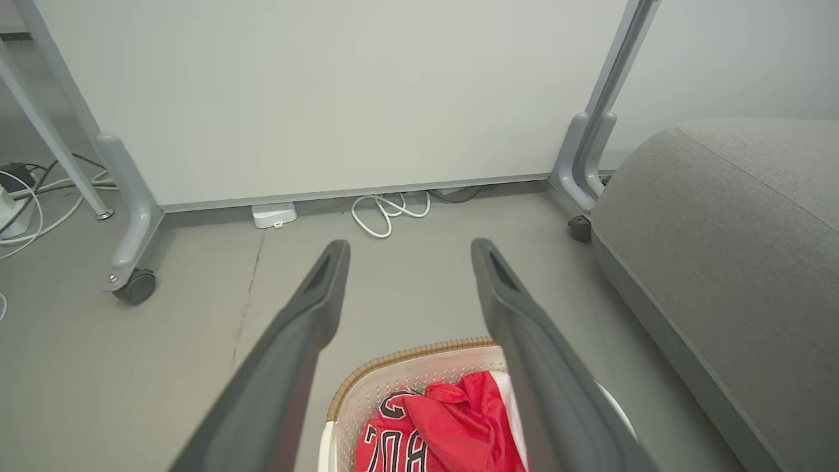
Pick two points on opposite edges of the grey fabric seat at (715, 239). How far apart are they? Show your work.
True size ≈ 43.7 cm
Opposite edges: (715, 120), (715, 425)
Size in pixels = 425 - 120 = 305 px
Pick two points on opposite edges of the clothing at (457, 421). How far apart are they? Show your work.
True size ≈ 16.3 cm
Opposite edges: (368, 421), (508, 421)
Size in pixels = 508 - 368 = 140 px
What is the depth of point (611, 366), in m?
0.53
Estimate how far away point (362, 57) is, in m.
0.55
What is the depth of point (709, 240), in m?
0.40
